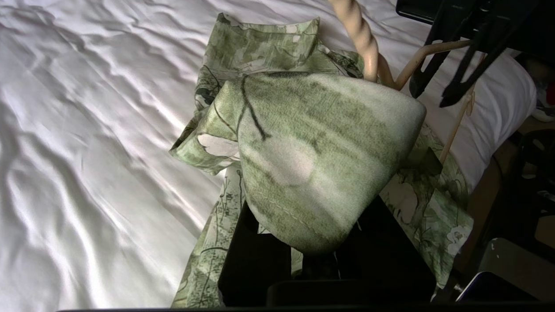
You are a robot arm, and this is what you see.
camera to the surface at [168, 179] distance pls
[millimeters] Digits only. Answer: 335
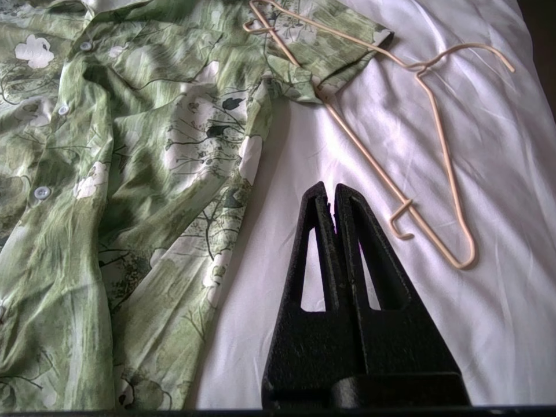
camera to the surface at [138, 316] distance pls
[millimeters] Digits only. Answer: 280
